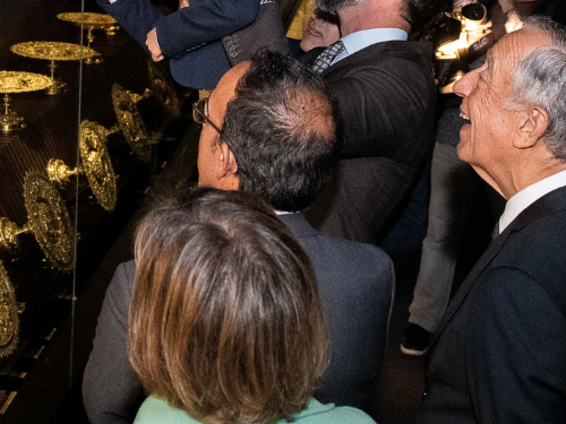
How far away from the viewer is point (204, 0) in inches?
115

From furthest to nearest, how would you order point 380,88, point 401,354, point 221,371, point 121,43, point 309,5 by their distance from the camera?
point 309,5
point 401,354
point 121,43
point 380,88
point 221,371

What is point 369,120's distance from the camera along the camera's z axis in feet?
8.84

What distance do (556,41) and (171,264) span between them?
1.06 meters

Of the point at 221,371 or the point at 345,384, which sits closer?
the point at 221,371

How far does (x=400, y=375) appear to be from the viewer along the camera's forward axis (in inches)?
187

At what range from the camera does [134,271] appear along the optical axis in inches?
61.1

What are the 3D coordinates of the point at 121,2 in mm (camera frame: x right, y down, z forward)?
(-491, -639, 3157)

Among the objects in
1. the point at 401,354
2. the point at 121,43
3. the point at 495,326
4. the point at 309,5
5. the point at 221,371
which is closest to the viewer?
the point at 221,371

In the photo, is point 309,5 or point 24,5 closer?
point 24,5

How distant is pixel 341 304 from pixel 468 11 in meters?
3.45

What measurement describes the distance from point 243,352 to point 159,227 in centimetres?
19

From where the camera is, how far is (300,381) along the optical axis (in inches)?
48.7

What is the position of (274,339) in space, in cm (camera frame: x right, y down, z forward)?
(-1, 14, 122)

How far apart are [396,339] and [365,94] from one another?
2.68 m

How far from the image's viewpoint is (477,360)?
6.13ft

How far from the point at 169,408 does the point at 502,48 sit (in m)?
1.12

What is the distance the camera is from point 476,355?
187 cm

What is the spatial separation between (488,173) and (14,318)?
155 cm

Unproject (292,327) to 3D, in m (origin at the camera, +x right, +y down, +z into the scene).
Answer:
(0.01, 0.13, 1.24)

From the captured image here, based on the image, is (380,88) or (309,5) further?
(309,5)

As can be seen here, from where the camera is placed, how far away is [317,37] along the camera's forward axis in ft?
13.2

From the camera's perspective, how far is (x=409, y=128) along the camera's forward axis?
9.19 feet
